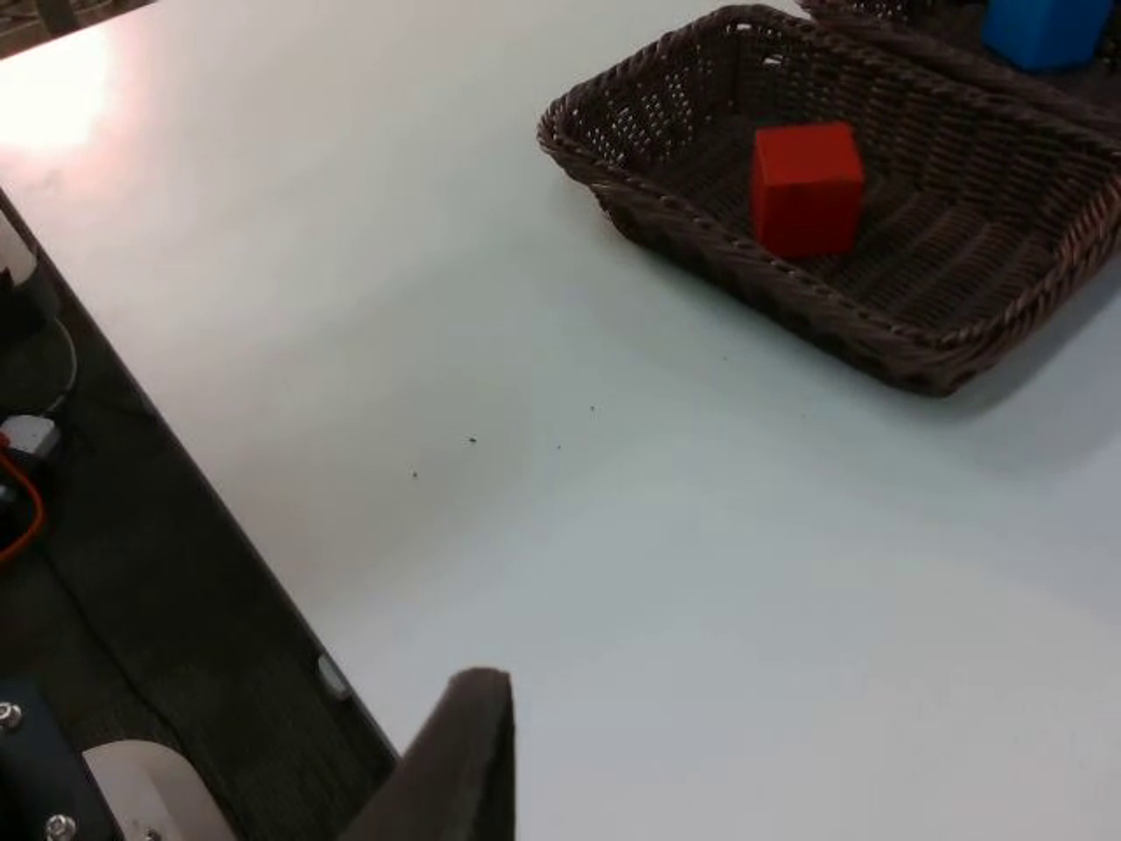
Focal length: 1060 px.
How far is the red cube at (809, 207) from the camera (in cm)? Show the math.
Real size ≈ 6.7 cm
Opposite edges: (803, 127), (813, 255)
Apparent size = √((813 − 803)² + (255 − 127)²) = 128 px
Distance from the camera = focal length × real size ÷ apparent size = 1060 × 6.7 ÷ 128 = 55.5 cm
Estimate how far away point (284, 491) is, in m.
0.52
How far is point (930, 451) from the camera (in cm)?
50.3
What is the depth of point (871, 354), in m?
0.50
